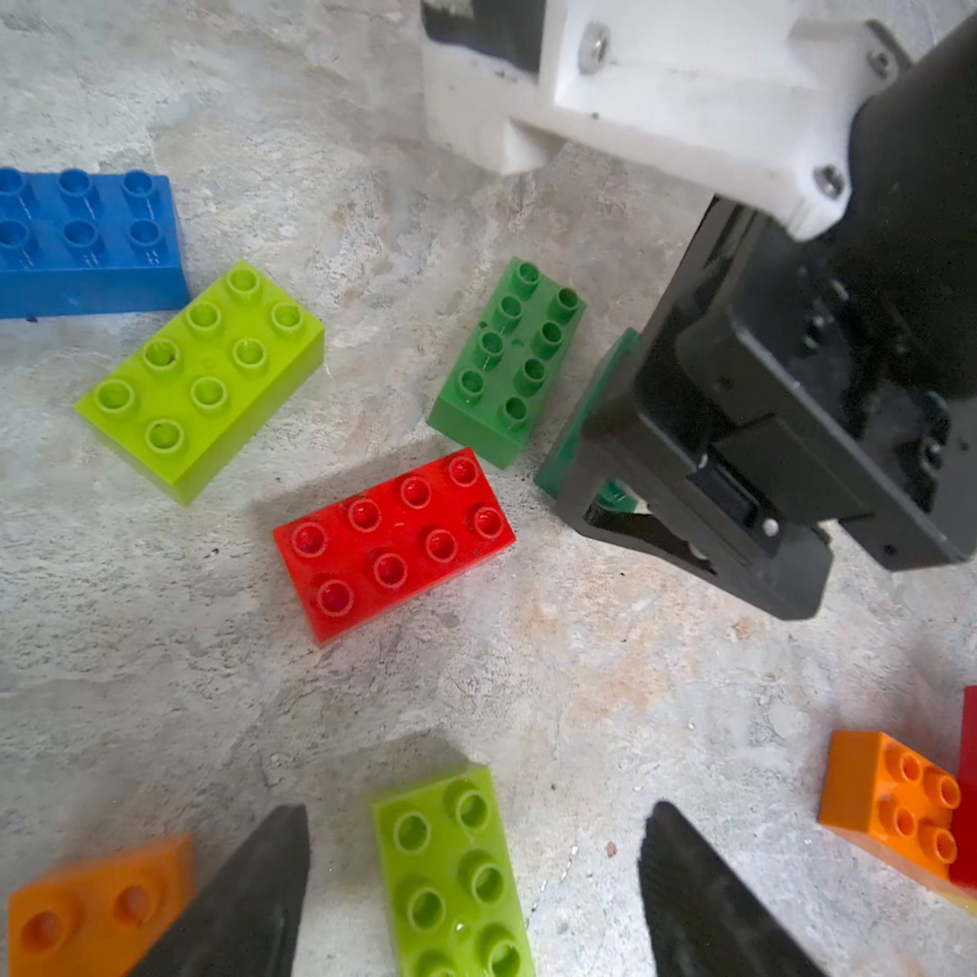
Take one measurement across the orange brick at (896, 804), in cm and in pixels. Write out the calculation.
Physical size ≈ 3.3 cm
Edge pixels: (869, 852), (924, 759)
Apparent size = √((924 − 869)² + (852 − 759)²) = 108 px
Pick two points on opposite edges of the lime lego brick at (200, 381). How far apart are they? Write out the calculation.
Physical size ≈ 6.2 cm
Edge pixels: (127, 460), (284, 293)
Apparent size = √((284 − 127)² + (460 − 293)²) = 229 px
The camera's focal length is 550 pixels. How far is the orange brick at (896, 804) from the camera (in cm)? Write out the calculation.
Distance = focal length × physical size / apparent size = 550 × 3.3 / 108 = 16.8 cm
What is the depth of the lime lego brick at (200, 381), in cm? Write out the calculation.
Distance = focal length × physical size / apparent size = 550 × 6.2 / 229 = 14.9 cm
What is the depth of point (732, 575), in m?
0.134
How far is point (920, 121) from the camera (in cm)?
9.3
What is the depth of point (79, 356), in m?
0.160
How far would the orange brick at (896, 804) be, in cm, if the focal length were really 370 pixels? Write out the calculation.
Distance = focal length × physical size / apparent size = 370 × 3.3 / 108 = 11.3 cm
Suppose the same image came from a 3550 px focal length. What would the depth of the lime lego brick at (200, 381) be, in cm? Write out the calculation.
Distance = focal length × physical size / apparent size = 3550 × 6.2 / 229 = 96.1 cm
